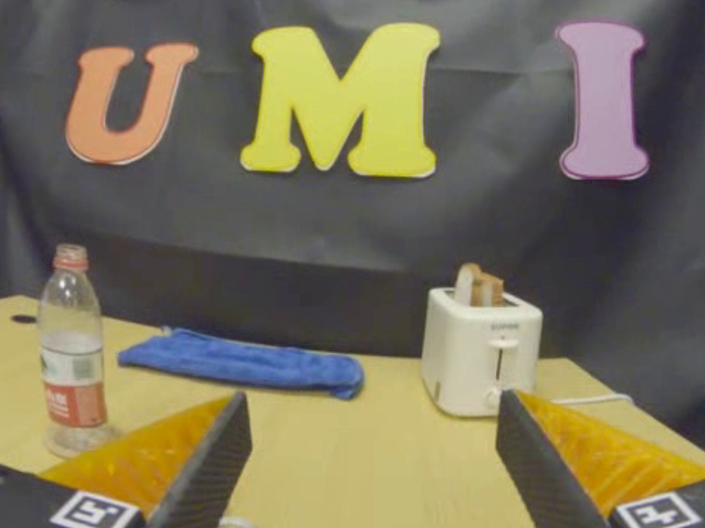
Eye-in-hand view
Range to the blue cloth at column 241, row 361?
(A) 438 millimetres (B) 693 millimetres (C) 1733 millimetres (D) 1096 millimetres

(B)

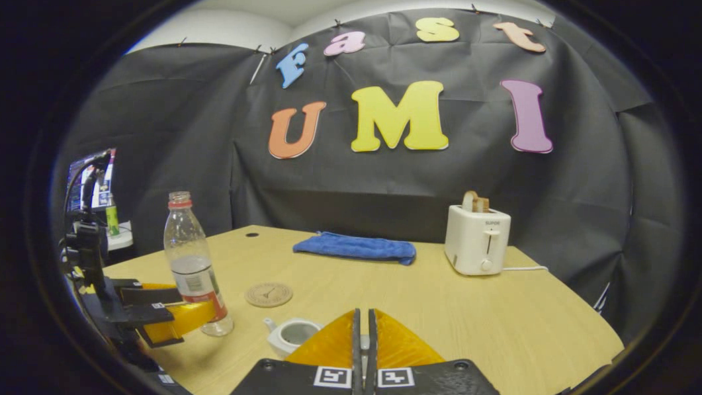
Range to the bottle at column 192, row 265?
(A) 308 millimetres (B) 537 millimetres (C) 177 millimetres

(C)

